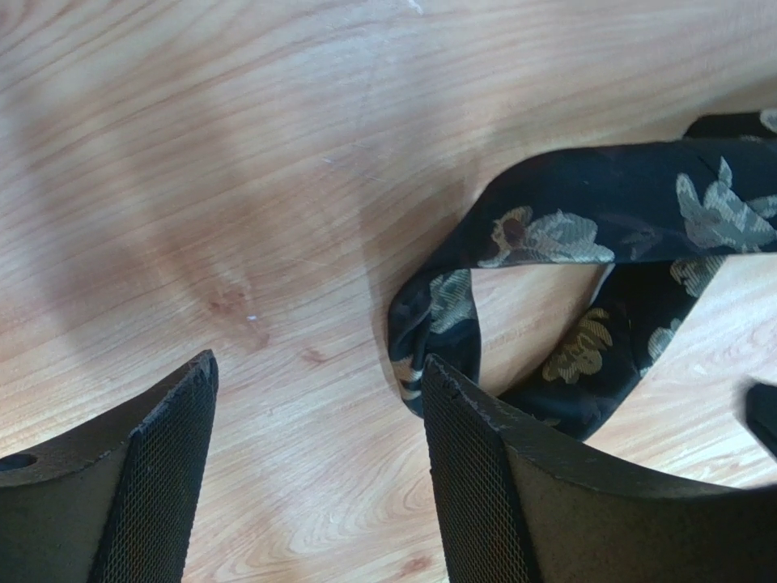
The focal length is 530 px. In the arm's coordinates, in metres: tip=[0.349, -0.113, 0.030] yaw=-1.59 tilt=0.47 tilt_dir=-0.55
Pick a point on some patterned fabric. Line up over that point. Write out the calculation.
Patterned fabric: at (660, 207)
Spot straight below the gripper: (301, 324)
Error right in the picture ≈ 0.080 m
Error up in the picture ≈ 0.048 m
Picture right, in the arm's axes = (cos(yaw), sin(yaw)) = (cos(-1.59), sin(-1.59)) = (-0.019, -1.000)
Picture up, in the arm's axes = (-sin(yaw), cos(yaw)) = (1.000, -0.019)
Move = error right * picture right + error up * picture up = 0.080 * (-0.019, -1.000) + 0.048 * (1.000, -0.019) = (0.046, -0.081) m
New position = tip + move = (0.349, -0.113) + (0.046, -0.081) = (0.395, -0.194) m
Distance to move = sqrt(0.046^2 + (-0.081)^2) = 0.093 m
Lined up before the move (within 0.02 m)? 0.093 >= 0.02, so no
